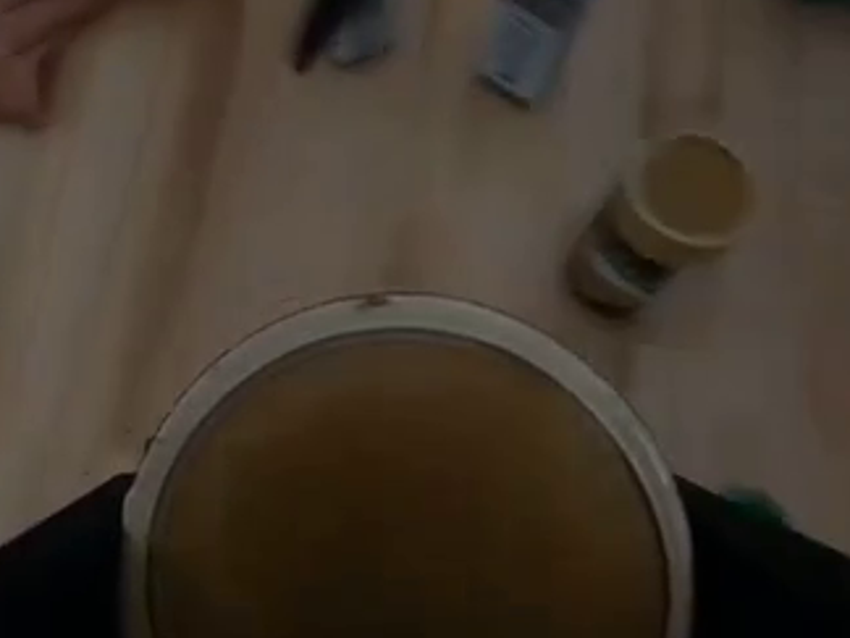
1. Quick check: is the tan-lidded jar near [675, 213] more than 8 centimeters wide? Return a boolean.
false
2. Is it left or right that the tan-lidded jar needs to move in order to be horizontally centred in the image?
left
